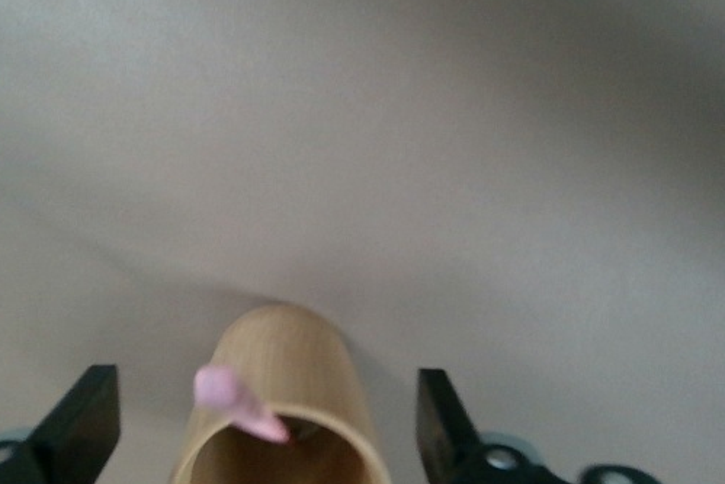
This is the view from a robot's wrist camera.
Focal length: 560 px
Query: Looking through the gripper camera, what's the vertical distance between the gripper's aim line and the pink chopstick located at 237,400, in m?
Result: Down 0.020 m
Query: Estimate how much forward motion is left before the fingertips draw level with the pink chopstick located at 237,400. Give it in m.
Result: 0.030 m
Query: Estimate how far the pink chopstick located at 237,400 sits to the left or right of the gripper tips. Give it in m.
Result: Left 0.014 m
